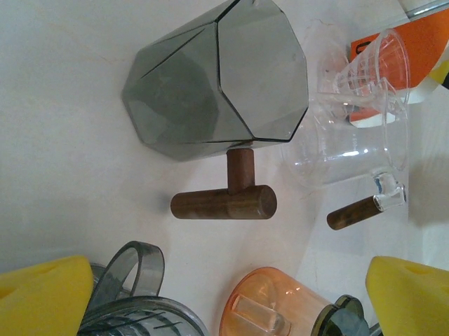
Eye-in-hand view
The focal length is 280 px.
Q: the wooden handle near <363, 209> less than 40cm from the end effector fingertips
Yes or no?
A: yes
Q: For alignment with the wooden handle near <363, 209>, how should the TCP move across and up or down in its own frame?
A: right by 14.9cm and down by 9.9cm
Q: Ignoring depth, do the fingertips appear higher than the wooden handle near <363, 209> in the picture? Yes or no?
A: no
